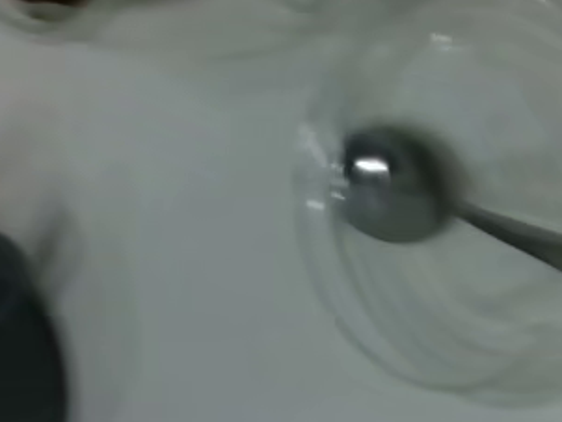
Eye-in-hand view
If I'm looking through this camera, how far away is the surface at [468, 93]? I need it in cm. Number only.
24.2

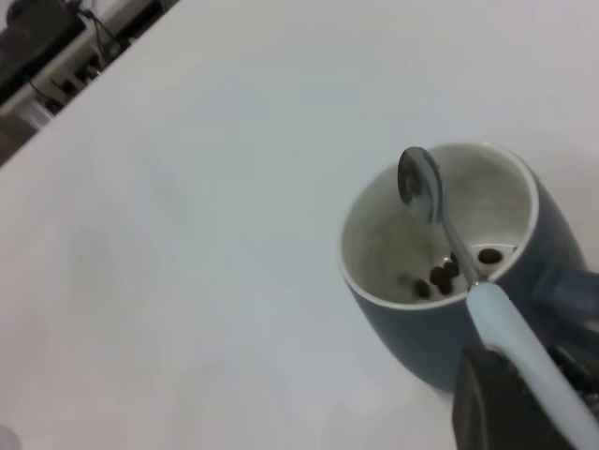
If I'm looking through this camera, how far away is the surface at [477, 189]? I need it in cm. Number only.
23.7

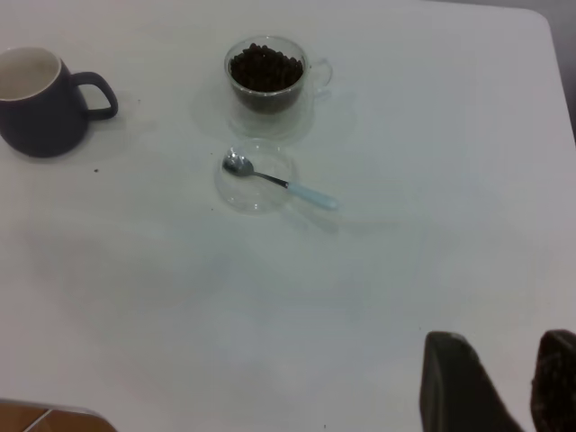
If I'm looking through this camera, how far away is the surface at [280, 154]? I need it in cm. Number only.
59.3

